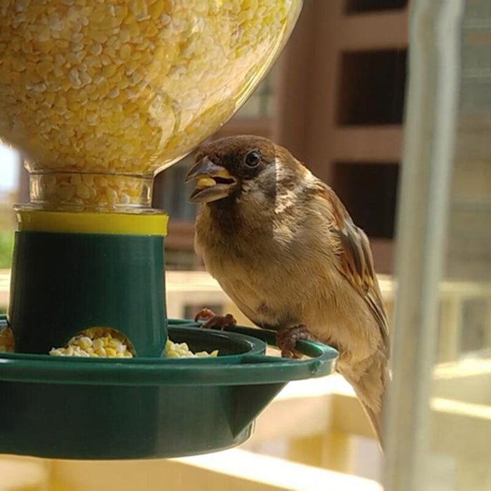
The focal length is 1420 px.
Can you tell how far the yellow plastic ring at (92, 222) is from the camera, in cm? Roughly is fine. 41
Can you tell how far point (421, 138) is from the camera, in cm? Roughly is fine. 47
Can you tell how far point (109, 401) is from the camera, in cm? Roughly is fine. 39
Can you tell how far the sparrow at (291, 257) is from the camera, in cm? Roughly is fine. 52
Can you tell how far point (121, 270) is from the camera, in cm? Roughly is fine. 42
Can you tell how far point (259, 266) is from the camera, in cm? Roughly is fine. 52
